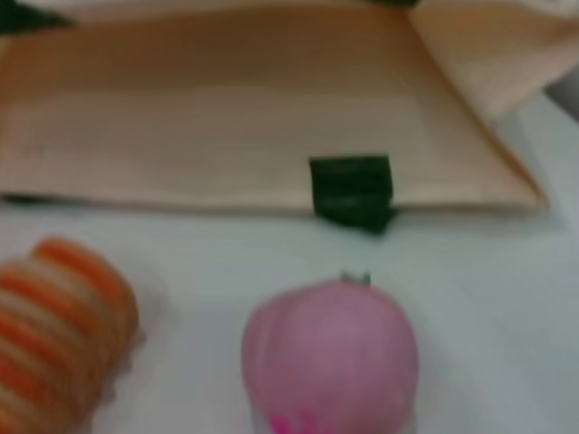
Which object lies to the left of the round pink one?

An orange object with pale stripes lies to the left of the round pink one.

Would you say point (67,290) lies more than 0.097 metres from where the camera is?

yes

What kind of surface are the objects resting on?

A plain white surface

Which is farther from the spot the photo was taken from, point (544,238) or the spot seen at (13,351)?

Point (544,238), it's more distant.

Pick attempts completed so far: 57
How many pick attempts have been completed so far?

So far, 57 pick attempts have been completed.

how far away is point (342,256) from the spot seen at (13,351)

Approximately 0.140 metres.

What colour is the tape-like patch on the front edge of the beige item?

Dark green

